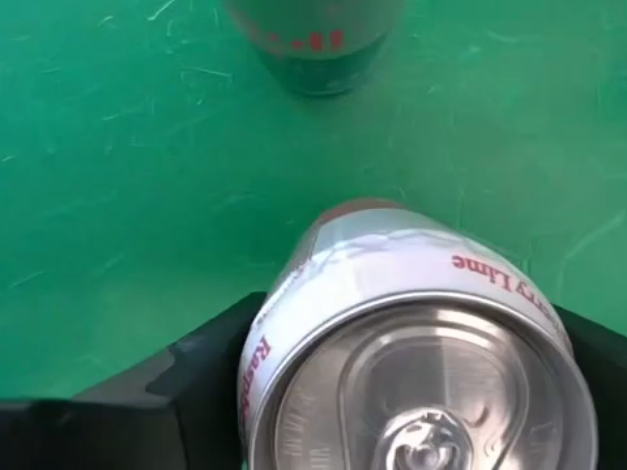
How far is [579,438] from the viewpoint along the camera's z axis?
0.068 metres

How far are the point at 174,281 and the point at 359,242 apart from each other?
0.125 m

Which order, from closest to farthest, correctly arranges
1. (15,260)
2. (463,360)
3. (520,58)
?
(463,360) < (520,58) < (15,260)

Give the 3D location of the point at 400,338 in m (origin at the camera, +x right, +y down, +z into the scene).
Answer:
(0.014, 0.017, 0.068)

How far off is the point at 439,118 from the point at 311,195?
60 mm

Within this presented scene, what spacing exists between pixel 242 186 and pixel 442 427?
0.129 metres

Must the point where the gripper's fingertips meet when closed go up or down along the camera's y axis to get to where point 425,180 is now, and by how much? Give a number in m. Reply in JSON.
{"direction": "up", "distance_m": 0.042}

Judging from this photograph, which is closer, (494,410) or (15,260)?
(494,410)

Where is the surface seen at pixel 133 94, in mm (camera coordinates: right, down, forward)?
(-69, -55, 172)

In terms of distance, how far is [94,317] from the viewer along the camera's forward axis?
0.188 metres

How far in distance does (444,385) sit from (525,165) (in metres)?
0.130

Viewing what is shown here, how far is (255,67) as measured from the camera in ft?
0.550

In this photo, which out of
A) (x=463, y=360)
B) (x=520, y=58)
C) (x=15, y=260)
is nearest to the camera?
(x=463, y=360)

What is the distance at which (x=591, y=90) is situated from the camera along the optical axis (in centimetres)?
16.0

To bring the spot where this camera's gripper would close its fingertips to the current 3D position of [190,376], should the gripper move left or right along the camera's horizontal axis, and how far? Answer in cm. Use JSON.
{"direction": "left", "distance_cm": 4.0}

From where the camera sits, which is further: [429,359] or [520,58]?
[520,58]

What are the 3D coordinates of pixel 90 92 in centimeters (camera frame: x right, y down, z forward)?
(-8.6, -5.5, 17.3)

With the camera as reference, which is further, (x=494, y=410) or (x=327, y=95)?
(x=327, y=95)

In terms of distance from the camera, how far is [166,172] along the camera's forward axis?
0.577 ft

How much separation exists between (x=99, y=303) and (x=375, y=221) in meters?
0.142

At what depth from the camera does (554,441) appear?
0.230 feet

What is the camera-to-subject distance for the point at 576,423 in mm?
68

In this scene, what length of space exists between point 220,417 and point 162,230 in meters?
0.119

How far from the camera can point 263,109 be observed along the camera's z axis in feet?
0.557

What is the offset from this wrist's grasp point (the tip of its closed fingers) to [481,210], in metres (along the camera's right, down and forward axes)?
(0.049, -0.030, 0.063)

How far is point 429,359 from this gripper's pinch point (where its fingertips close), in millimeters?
40

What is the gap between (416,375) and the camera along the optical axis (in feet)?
0.225
